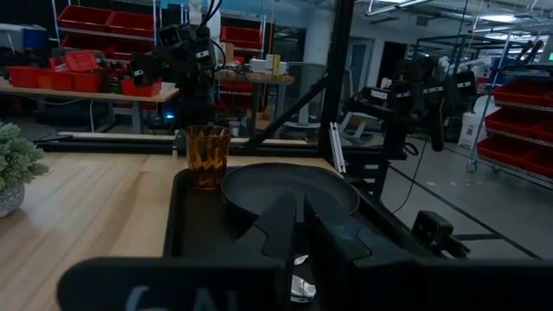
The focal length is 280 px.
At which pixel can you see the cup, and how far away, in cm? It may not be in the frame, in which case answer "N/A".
(x=207, y=155), 53.4 cm
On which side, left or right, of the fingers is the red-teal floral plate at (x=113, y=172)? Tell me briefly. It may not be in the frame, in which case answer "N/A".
N/A
